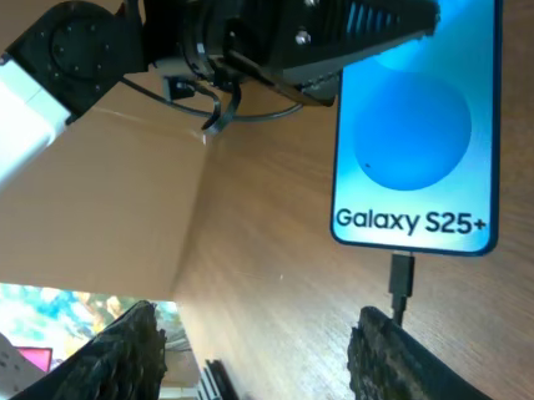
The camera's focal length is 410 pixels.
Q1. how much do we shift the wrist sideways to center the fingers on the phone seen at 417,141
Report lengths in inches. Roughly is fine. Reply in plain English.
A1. The lateral move that lines the hand up with the phone seen at 417,141 is 3 in right.

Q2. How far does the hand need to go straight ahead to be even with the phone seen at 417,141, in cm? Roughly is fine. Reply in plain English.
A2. Measured along the approach axis, the fingertips are short of the phone seen at 417,141 by 10 cm.

